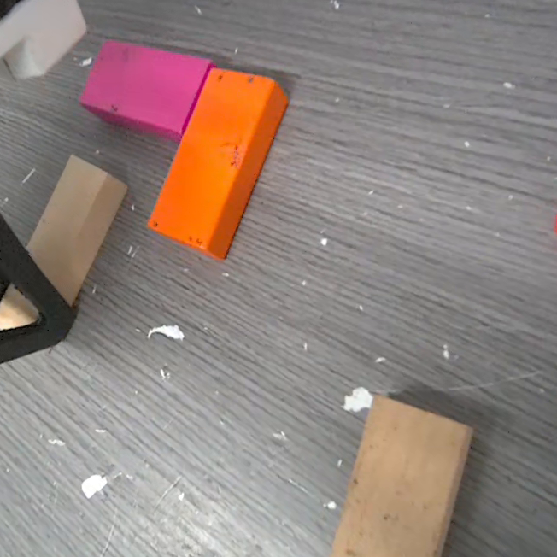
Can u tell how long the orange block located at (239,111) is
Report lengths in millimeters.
60 mm

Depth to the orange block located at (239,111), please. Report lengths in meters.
0.200 m

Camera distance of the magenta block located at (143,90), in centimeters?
22.7 cm

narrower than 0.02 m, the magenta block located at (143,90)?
no

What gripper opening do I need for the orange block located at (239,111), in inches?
1.2 in

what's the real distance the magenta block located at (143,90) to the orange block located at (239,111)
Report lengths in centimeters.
4.8 cm

